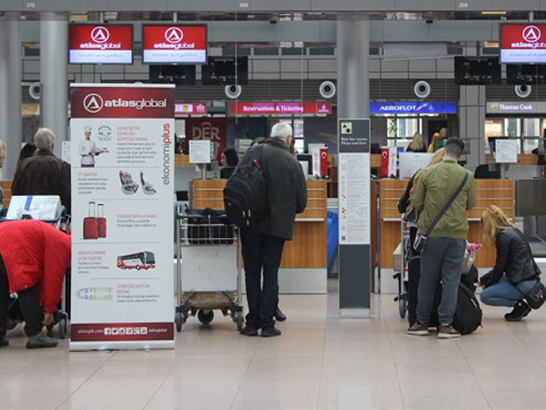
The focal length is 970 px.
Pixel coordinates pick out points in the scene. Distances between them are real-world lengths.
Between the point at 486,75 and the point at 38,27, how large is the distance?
340 inches

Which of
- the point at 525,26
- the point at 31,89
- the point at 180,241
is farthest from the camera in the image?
the point at 31,89

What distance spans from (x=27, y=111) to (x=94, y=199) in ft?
66.0

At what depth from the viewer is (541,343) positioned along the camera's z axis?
23.8 ft

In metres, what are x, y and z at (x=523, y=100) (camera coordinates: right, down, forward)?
(6.72, -2.81, 25.90)

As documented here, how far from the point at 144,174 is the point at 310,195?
3477 mm

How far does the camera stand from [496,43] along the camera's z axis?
19.0 m

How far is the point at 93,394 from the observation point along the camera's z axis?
5.62 m

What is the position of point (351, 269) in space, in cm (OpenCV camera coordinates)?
(69, 57, 853)

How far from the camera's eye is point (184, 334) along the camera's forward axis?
7.76 meters

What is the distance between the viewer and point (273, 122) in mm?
28579

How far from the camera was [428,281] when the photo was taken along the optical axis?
7.58 metres

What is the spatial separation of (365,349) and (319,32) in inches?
477

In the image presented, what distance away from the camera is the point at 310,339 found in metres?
7.52

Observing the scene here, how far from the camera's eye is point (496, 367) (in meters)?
6.34

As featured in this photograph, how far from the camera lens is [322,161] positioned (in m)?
15.0

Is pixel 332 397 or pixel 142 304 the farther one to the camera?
pixel 142 304

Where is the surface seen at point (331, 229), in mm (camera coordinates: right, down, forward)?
(692, 288, 11396)

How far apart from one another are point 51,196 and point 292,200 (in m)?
1.90

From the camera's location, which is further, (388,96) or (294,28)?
(388,96)

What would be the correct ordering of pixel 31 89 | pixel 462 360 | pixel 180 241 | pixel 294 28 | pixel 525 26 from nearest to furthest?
pixel 462 360, pixel 180 241, pixel 525 26, pixel 294 28, pixel 31 89

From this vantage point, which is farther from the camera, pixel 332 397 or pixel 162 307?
pixel 162 307

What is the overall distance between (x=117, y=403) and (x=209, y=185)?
5.19 meters
